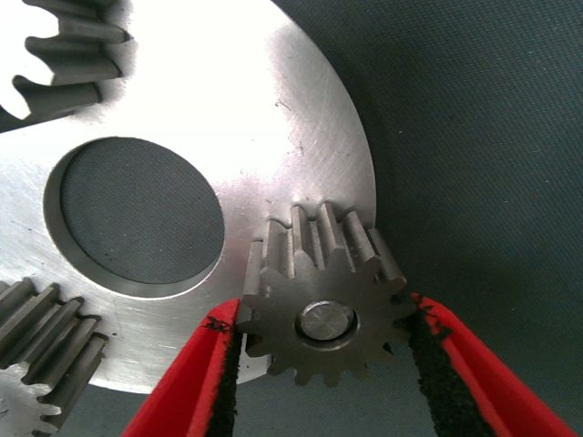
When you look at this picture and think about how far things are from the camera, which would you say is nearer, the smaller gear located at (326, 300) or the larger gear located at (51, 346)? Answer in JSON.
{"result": "smaller gear"}
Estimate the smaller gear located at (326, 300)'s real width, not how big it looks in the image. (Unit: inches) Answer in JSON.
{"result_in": 1.6}
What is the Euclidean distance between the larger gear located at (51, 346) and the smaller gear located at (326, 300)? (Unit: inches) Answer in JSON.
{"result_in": 3.3}
